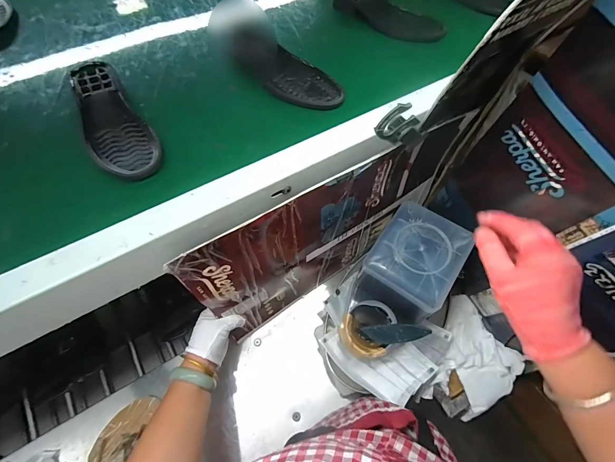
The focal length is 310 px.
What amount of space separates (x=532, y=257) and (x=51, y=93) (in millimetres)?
647

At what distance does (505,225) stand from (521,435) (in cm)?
111.3

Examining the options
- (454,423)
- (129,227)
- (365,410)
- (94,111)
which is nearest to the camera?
(129,227)

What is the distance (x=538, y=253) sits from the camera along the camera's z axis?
282 millimetres

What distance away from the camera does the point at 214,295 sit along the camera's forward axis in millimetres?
435

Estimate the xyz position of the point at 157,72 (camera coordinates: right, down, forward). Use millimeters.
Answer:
(-230, -242, 475)

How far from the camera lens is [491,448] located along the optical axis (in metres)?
1.110

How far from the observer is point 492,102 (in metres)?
0.444

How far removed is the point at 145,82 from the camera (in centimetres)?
46.1

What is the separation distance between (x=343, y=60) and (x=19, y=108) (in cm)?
48.5

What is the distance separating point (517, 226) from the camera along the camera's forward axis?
0.296 meters

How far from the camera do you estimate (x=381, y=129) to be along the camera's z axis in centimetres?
35.2

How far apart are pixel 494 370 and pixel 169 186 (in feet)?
2.044

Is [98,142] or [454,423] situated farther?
[454,423]

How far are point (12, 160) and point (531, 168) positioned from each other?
0.657 metres

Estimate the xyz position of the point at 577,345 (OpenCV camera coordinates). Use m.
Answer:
(0.238, 0.101, 0.274)

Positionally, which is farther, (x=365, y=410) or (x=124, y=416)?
(x=124, y=416)

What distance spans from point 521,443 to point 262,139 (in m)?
1.274

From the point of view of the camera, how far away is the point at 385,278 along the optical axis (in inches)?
18.74

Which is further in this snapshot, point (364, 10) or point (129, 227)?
point (364, 10)

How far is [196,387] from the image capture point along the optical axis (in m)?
0.454

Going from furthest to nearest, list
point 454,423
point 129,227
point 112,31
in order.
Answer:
point 454,423, point 112,31, point 129,227

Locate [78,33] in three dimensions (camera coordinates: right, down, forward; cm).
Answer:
(-38.8, -33.5, 52.5)
